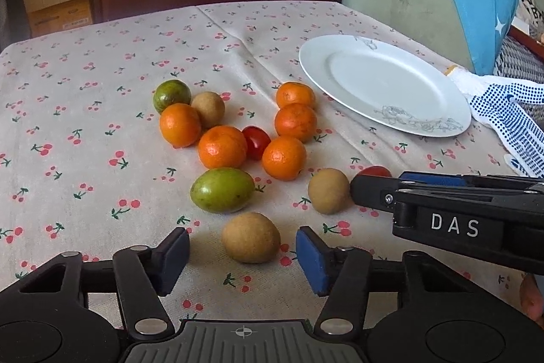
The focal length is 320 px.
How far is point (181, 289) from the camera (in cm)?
14.4
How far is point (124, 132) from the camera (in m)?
0.225
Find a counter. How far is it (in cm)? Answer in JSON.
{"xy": [74, 102], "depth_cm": 24.4}
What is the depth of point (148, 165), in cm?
20.4
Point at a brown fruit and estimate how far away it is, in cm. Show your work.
Pixel: (251, 237)
Edge pixels: (221, 238), (280, 238)
Apparent size = 280 - 221 = 59 px
Physical size: about 3.0 cm
Distance from the camera = focal length * physical size / apparent size = 320 * 3.0 / 59 = 16.3 cm
